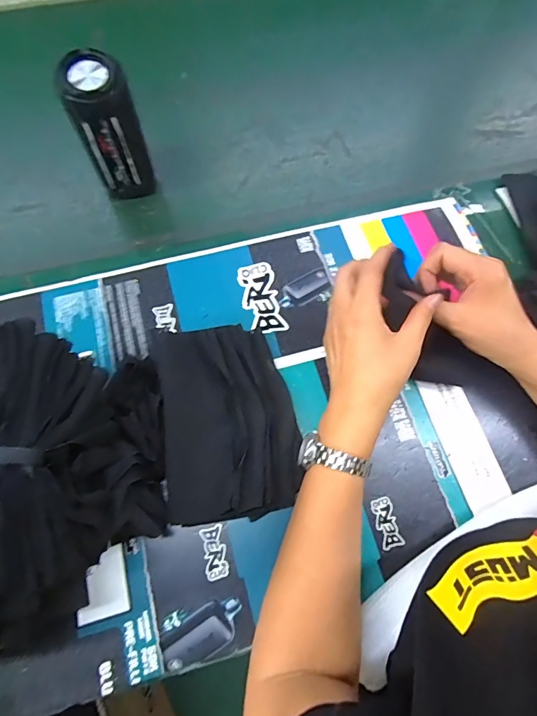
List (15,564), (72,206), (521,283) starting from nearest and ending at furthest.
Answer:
1. (15,564)
2. (521,283)
3. (72,206)

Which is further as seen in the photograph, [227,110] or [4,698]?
[227,110]

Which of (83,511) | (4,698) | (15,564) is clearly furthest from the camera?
(4,698)

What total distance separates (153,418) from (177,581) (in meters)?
0.139

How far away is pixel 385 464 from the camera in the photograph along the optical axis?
0.379m

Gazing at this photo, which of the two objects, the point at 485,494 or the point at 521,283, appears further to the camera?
the point at 521,283

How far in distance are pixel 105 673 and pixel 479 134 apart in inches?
28.77

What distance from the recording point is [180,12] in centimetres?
59.3

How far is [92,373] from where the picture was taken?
0.323 m

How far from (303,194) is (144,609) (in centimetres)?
45.7

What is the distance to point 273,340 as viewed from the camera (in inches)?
16.53

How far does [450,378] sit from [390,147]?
0.331m

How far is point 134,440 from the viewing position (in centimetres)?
34.7

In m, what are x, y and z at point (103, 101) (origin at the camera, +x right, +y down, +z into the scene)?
(-0.151, -0.234, 0.367)

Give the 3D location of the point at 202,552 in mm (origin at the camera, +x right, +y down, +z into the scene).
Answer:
(-57, 169, 350)

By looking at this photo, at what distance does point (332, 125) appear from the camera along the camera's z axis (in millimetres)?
541

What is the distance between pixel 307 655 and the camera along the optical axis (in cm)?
27.1

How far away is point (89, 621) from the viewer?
0.326 metres

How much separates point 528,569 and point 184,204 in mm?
476

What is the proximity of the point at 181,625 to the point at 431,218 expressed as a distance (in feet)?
1.595

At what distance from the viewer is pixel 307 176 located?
50.2 cm

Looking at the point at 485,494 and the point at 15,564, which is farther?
the point at 485,494

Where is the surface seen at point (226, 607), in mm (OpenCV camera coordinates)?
(-35, 207, 334)
